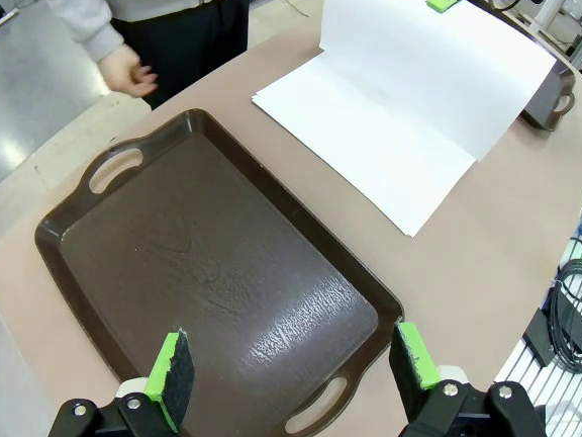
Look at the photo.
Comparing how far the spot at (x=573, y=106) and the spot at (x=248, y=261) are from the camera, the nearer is the spot at (x=248, y=261).
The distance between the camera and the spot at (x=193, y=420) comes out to 0.345 m.
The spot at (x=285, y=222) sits 0.442 m from the camera.
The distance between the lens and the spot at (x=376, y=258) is 0.437 m.
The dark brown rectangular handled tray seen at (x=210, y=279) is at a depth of 0.408 m.
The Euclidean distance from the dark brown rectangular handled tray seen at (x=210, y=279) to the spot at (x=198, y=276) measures 0.015 m.
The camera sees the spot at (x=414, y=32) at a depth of 0.406 m.
